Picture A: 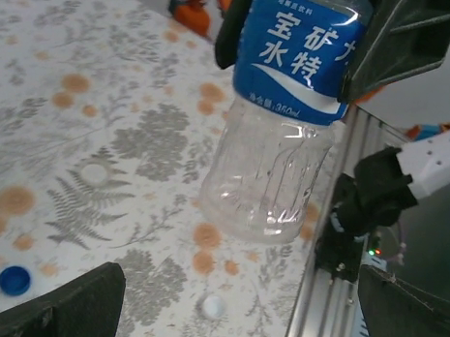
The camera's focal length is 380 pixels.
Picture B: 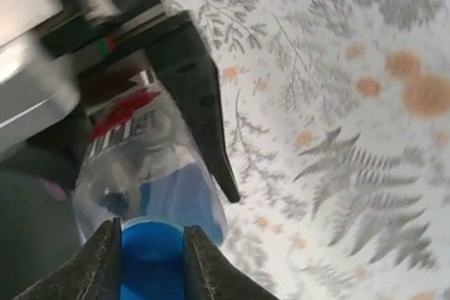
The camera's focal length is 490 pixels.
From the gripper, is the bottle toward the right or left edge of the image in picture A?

Right

